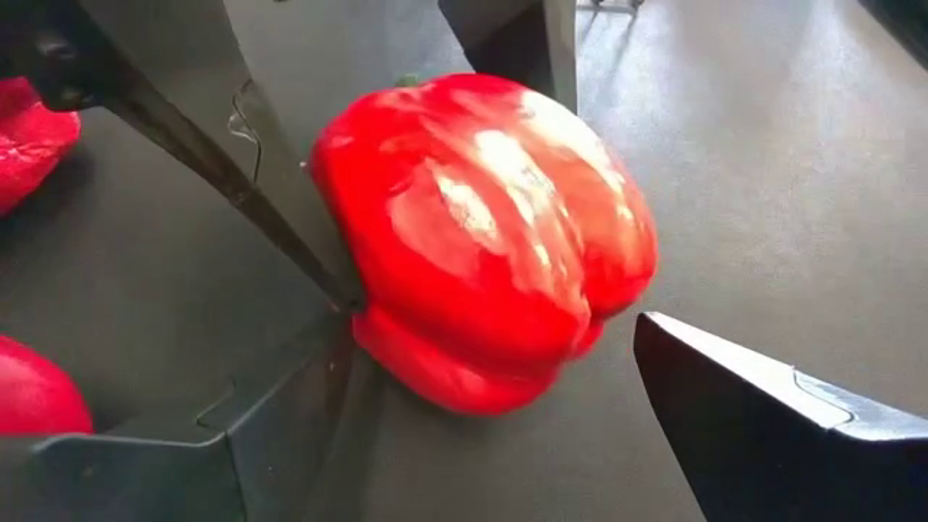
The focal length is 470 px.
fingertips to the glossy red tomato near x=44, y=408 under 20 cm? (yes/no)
Yes.
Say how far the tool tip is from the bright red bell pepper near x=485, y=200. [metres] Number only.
0.033
